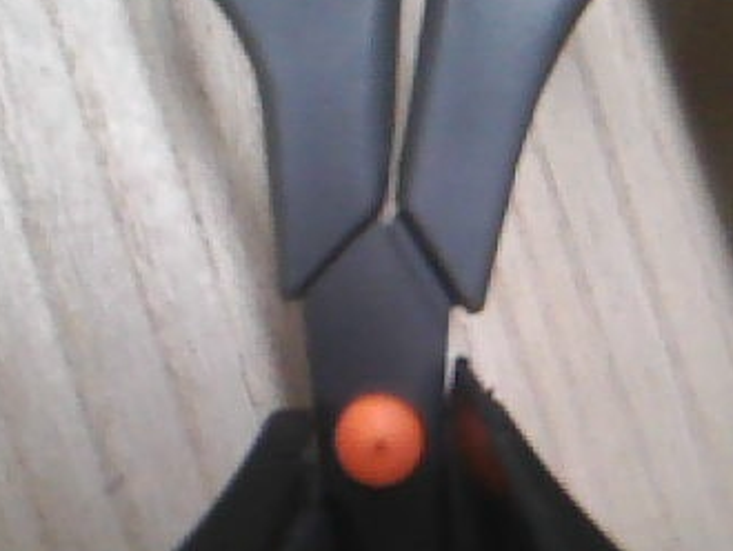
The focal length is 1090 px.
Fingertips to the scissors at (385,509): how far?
The fingertips are 0.6 cm from the scissors at (385,509).
